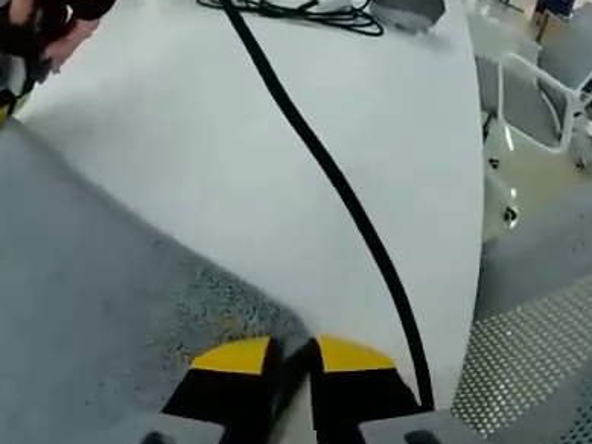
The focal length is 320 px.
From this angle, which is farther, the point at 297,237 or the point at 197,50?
the point at 197,50

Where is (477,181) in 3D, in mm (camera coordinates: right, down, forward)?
(132, -27, 209)

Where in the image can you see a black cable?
(324,164)

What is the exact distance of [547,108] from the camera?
930 millimetres

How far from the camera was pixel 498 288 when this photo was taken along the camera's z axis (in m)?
0.156

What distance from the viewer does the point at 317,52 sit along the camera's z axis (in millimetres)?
313

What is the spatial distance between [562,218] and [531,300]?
0.050 metres

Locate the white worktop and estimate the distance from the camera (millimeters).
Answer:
[210, 110], 227 millimeters

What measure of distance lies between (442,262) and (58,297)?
0.198 m

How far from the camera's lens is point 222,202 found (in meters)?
0.174

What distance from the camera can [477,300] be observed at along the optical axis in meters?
0.161

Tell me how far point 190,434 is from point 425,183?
0.194m

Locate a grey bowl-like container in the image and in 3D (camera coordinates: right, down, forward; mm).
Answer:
[407, 0], at (157, -310, 358)

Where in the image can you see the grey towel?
[14, 309]

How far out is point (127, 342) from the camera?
0.114m

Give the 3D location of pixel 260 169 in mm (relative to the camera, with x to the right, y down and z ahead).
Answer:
(-21, -32, 193)

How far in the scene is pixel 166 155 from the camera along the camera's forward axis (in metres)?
0.193

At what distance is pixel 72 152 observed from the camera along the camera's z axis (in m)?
0.186

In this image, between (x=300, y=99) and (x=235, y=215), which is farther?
(x=300, y=99)

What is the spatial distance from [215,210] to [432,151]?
0.163 m

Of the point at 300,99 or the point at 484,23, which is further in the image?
the point at 484,23
